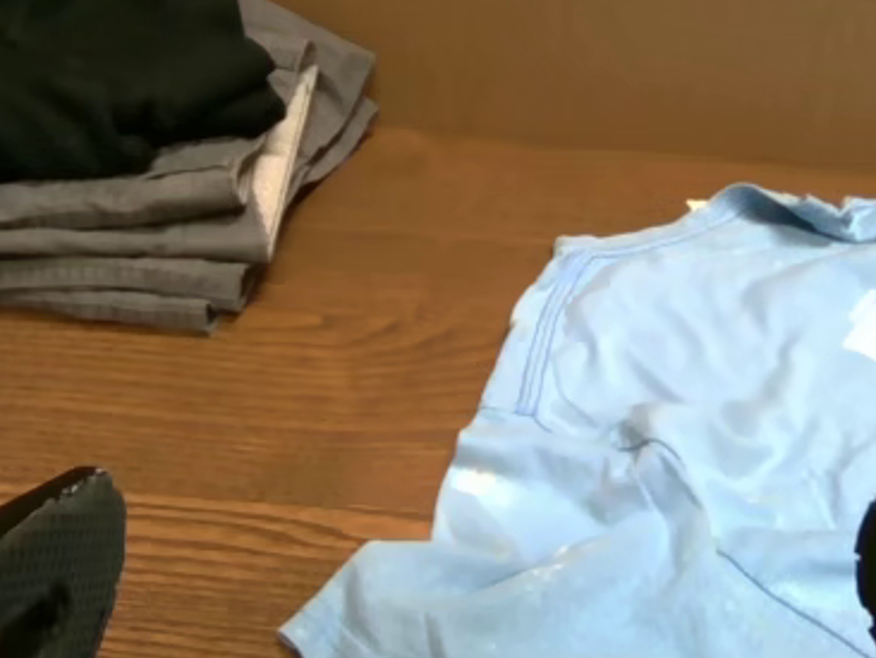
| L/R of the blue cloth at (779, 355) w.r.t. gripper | Right |
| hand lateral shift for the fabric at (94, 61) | Left by 8.5 inches |
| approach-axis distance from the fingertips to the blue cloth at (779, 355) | 10.5 inches |
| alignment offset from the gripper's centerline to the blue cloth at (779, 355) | Right by 5.8 inches, down by 6.3 inches |
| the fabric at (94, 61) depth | 16.2 inches |
